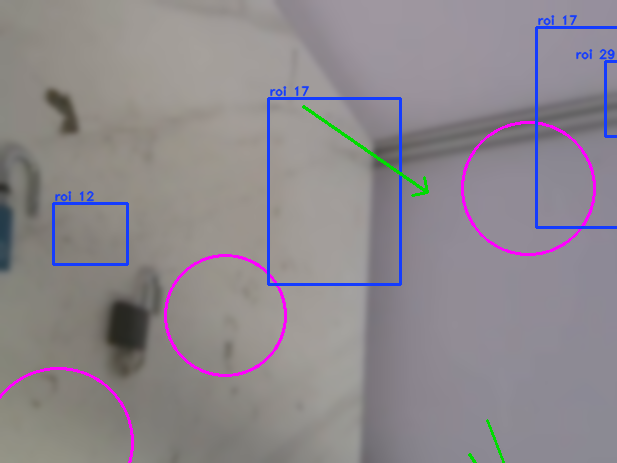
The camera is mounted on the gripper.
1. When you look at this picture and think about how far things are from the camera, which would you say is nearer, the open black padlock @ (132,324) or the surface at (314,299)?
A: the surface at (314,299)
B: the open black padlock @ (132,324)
B
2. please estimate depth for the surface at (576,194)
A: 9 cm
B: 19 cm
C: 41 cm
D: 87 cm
D
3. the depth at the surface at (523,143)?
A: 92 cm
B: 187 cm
A
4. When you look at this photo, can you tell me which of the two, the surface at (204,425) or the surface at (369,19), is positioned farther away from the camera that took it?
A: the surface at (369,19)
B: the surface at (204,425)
A
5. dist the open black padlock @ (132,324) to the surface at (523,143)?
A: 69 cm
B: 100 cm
A
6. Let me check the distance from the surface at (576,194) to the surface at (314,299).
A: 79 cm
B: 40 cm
B
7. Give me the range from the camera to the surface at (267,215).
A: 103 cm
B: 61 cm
B
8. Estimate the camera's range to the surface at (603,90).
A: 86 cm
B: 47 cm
A
